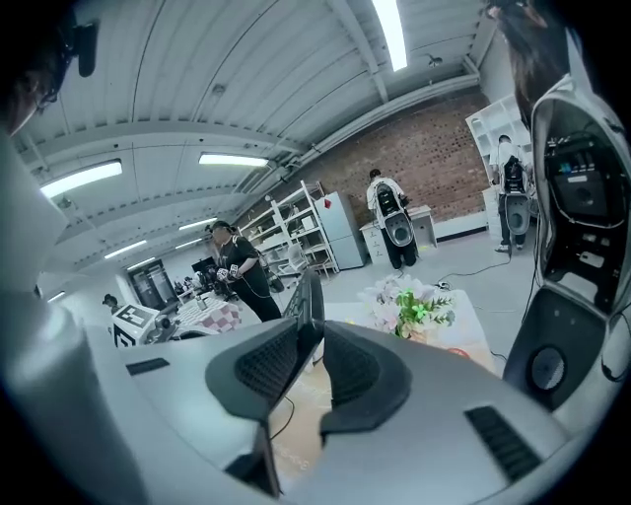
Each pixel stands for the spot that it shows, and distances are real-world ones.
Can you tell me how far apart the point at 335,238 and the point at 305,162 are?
1.825 metres

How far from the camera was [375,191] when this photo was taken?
1928 millimetres

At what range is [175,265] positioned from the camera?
4455 mm

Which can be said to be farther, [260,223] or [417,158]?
[260,223]

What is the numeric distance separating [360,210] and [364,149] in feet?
4.025

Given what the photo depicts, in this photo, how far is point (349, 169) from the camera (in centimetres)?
280.0

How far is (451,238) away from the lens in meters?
2.151

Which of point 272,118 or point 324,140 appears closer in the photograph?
point 272,118

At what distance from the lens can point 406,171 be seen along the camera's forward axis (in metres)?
2.260

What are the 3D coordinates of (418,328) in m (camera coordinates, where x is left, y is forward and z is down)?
(-0.209, 0.240, 0.160)

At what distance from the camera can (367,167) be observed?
102.51 inches

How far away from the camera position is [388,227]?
190.6 cm

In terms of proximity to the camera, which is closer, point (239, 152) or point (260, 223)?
point (239, 152)

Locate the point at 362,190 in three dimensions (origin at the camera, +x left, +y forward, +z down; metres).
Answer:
(-0.987, 2.829, -1.162)

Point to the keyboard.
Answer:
[311,299]

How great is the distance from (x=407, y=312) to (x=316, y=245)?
3.264 m

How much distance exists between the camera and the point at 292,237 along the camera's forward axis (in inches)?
136.59

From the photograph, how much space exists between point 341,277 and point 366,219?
1.312 m
